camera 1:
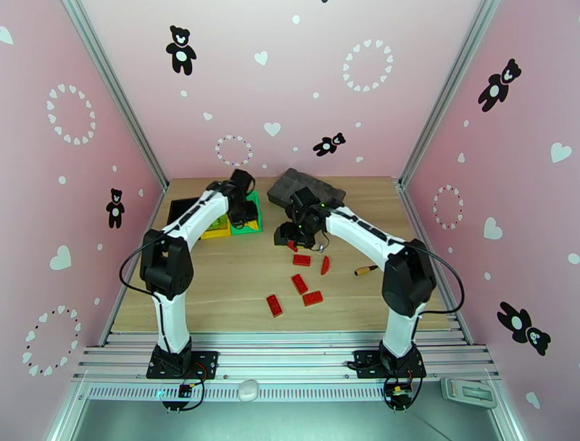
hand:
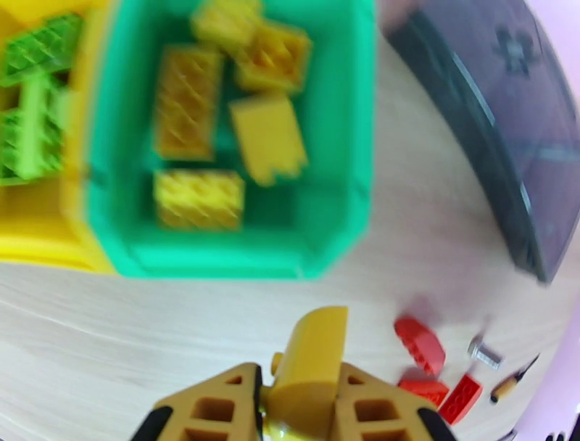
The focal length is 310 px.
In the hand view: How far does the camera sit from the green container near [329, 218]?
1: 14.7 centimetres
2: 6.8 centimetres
1
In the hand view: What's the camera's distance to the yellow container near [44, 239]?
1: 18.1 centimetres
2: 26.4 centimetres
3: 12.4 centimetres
3
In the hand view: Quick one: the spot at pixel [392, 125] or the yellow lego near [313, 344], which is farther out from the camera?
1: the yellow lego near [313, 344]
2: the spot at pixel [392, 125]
2
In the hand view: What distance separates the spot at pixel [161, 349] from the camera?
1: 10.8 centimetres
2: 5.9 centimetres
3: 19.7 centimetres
3
